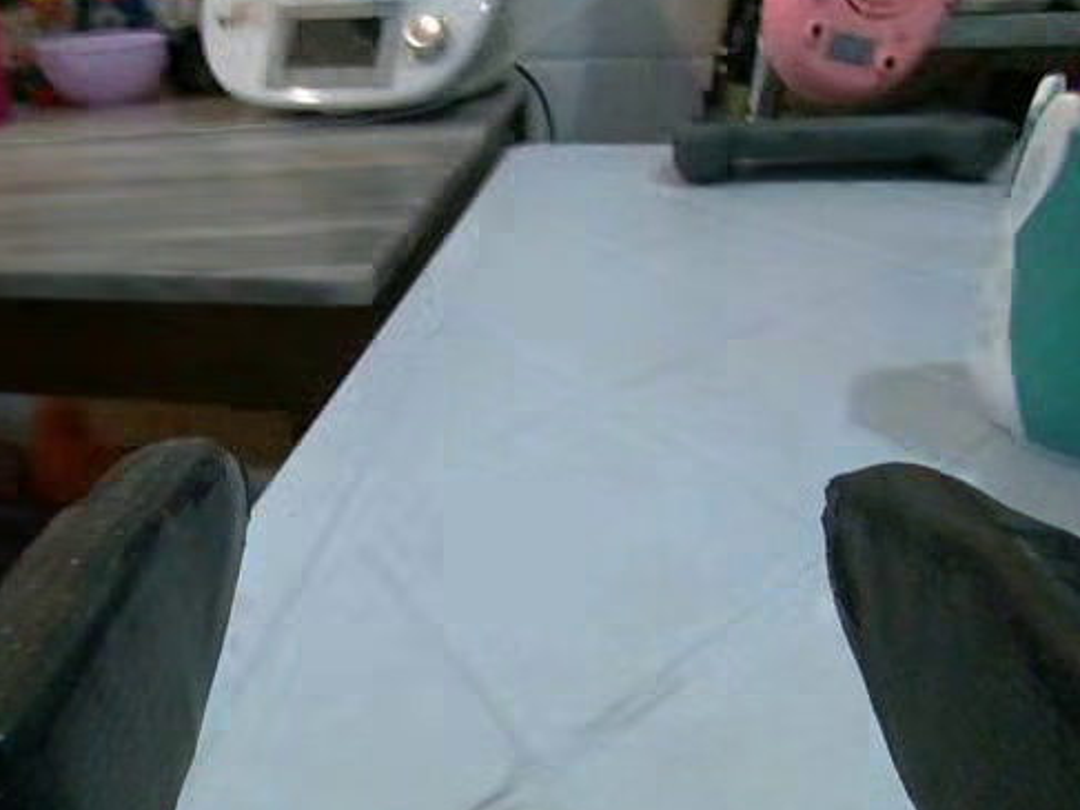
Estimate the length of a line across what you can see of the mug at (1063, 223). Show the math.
Real size: about 10.2 cm
Edge pixels: (1063, 89), (1063, 451)
Apparent size = 451 - 89 = 362 px
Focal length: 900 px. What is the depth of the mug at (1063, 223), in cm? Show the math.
Depth = focal length * real size / apparent size = 900 * 10.2 / 362 = 25.4 cm
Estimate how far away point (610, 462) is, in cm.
27.3
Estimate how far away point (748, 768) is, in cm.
16.9
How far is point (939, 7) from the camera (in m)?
0.596
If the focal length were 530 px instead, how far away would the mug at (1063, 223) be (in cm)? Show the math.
Depth = focal length * real size / apparent size = 530 * 10.2 / 362 = 14.9 cm
